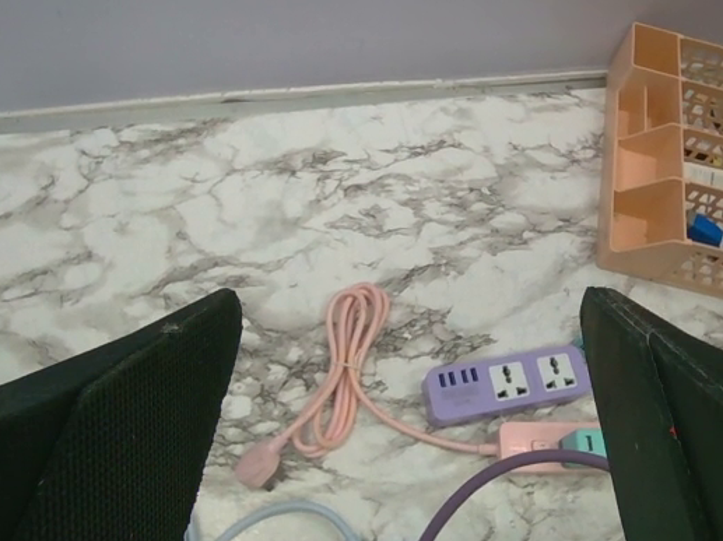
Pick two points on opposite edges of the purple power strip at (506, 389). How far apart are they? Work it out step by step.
Physical size ≈ 5.1 cm
Endpoints: (500, 357), (511, 411)
Size in the image = √((511 − 500)² + (411 − 357)²) = 55 px
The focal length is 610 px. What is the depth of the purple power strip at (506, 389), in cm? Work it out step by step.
Depth = focal length × physical size ÷ size in the image = 610 × 5.1 ÷ 55 = 56.6 cm
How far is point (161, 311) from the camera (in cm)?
58.6
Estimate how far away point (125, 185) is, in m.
0.648
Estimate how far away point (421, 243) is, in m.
0.670
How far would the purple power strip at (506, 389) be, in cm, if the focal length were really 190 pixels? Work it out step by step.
Depth = focal length × physical size ÷ size in the image = 190 × 5.1 ÷ 55 = 17.6 cm
